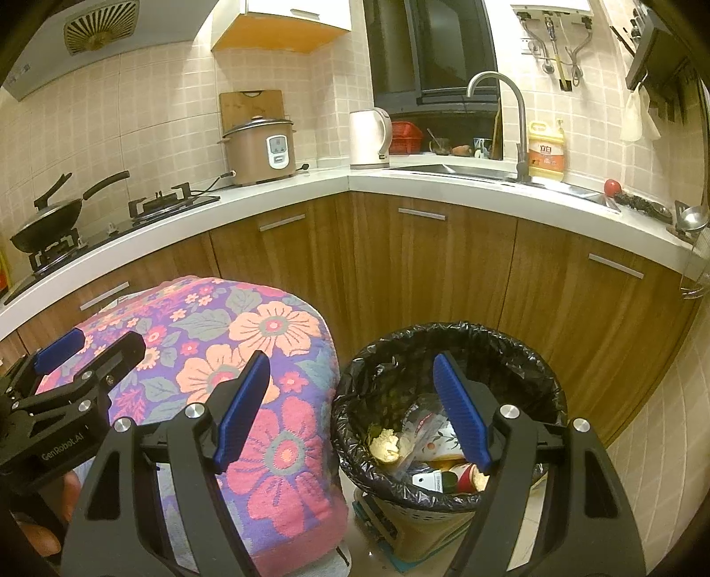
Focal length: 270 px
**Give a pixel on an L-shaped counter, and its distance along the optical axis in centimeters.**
400,182, 67.7 centimeters

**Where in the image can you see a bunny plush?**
I don't see any bunny plush in this image.

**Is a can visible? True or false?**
True

